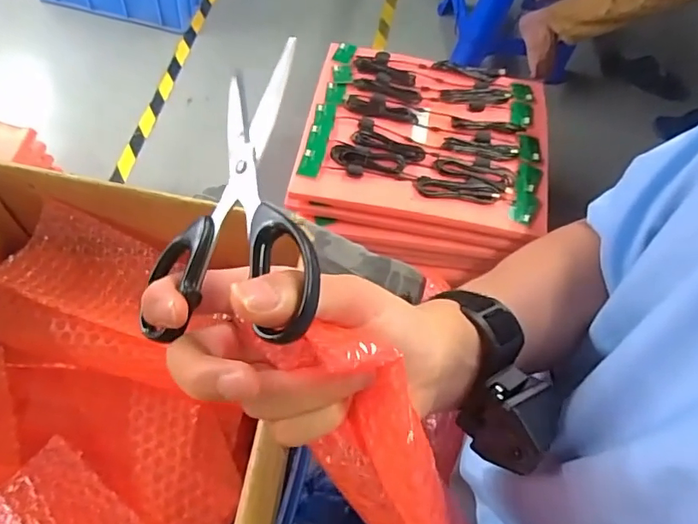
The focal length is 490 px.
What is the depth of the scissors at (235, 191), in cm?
23.2
